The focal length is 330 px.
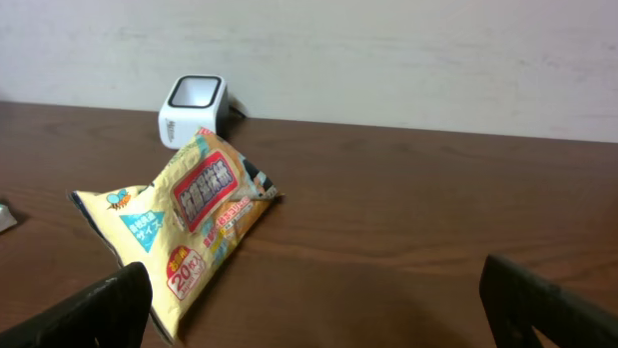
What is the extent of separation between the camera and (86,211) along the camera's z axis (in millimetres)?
236

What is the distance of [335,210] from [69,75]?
604 millimetres

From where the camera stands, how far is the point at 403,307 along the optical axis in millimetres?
278

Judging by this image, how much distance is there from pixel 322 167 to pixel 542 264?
282mm

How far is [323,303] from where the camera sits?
0.281 meters

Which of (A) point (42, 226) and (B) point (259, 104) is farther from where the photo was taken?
(B) point (259, 104)

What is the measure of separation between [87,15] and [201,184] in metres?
0.497

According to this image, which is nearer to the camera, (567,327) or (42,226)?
(567,327)

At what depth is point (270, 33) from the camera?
1.805ft

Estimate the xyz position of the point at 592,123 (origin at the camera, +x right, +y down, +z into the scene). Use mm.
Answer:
(510, -91, 575)

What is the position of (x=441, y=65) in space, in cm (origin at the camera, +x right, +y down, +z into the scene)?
(22.7, -18.5, 55.0)

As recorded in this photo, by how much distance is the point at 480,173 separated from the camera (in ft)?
1.551

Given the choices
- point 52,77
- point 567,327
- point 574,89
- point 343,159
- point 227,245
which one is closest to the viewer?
point 567,327

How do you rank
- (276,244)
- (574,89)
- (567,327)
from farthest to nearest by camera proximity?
(574,89) > (276,244) > (567,327)

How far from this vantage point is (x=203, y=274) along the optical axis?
0.262 metres

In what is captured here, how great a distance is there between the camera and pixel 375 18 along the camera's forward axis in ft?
1.713

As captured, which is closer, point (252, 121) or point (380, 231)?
point (380, 231)

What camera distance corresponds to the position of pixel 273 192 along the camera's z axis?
0.375 metres

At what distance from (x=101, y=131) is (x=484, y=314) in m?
0.618

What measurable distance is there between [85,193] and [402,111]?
511 mm

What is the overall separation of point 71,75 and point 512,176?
80.3 centimetres

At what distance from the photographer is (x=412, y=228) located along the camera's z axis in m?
0.365

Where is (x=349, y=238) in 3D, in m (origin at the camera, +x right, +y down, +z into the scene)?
(0.044, 0.069, 0.350)
